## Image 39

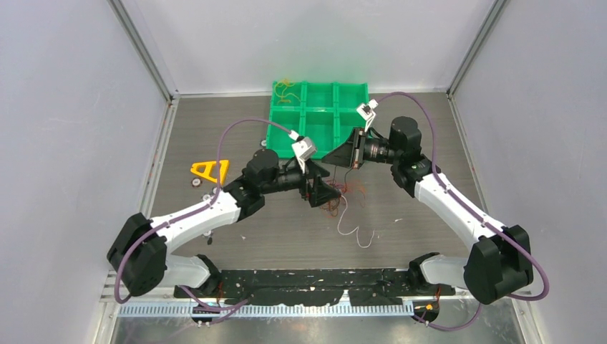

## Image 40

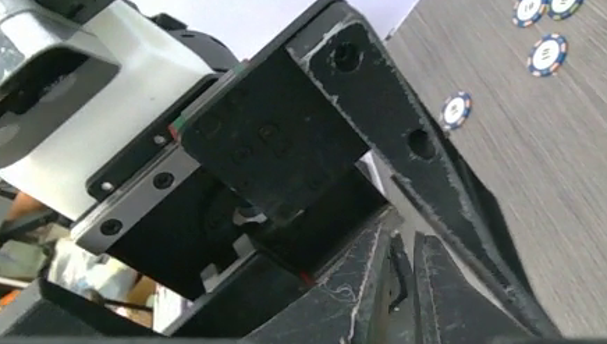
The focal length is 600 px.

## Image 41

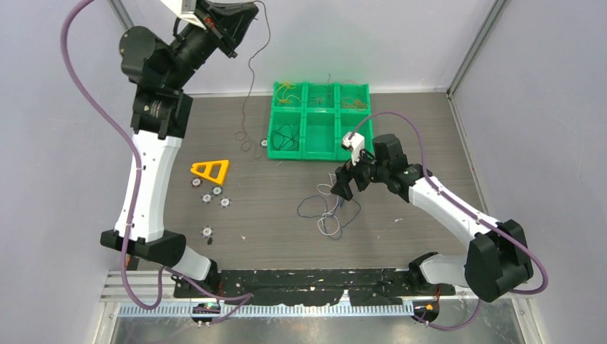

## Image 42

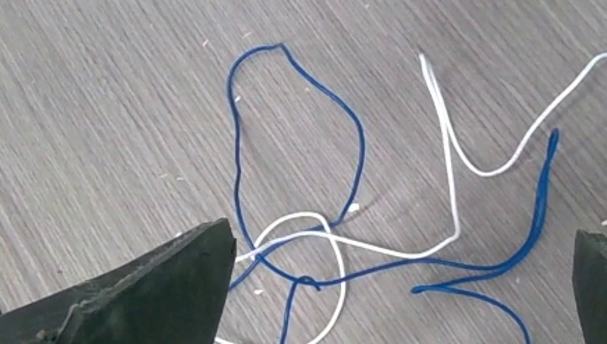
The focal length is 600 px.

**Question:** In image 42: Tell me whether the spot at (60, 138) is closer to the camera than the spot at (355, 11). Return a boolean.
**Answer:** false

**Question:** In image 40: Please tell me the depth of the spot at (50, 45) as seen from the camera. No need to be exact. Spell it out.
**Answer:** fourteen centimetres

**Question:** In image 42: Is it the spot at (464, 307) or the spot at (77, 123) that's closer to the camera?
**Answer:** the spot at (464, 307)

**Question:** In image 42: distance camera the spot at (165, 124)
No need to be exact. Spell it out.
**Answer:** thirty-two centimetres

